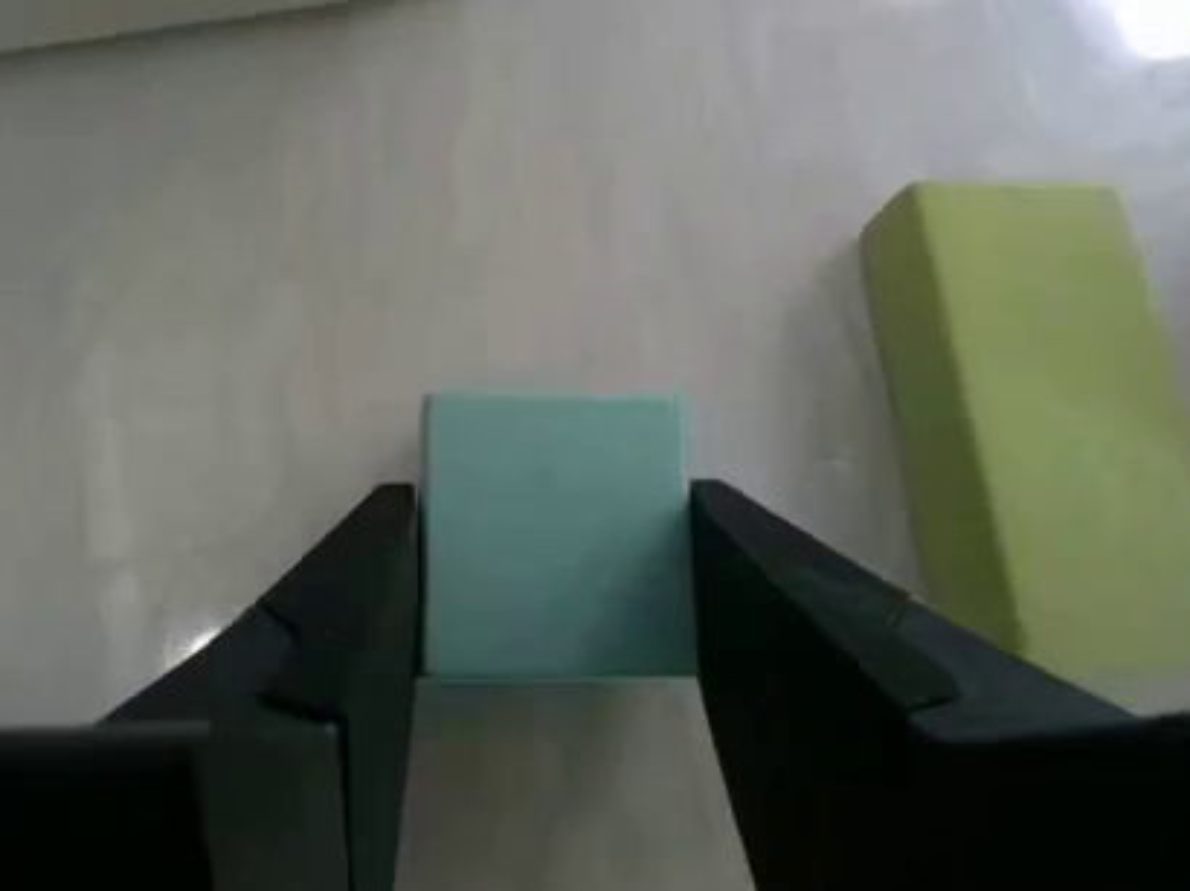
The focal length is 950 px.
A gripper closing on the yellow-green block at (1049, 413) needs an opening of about 3 cm.
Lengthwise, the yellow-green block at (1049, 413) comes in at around 6 cm.
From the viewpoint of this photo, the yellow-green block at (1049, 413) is 11 cm away.
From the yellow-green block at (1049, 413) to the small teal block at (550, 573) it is 7 cm.
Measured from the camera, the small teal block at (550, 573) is 9 cm away.
